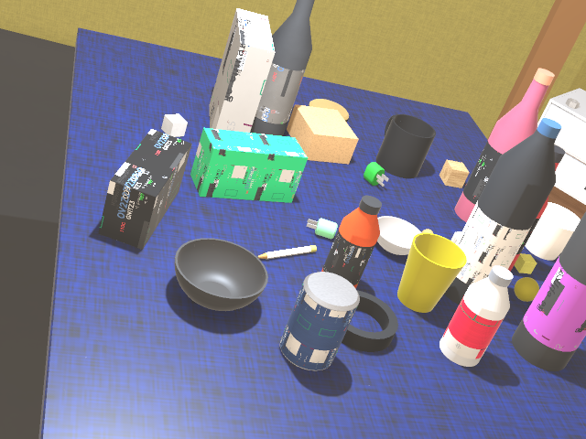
**In this picture, how far from the camera is the bowl at [219, 273] in cm? Round it. Just the number.**
117

**Is the distance from the camera to the ball at [526, 289] smaller than the distance from the camera to the mug at [405, 146]?**
Yes.

**dist the bowl at [219, 273] to the box at [242, 72] in cm? Round it. Just the number.**
40

**Who's farther from the camera here, the box at [242, 72] or the point at [546, 281]?**
box at [242, 72]

**Quick one: depth of the point at [11, 8] in cm? Round it. Just the number.**
355

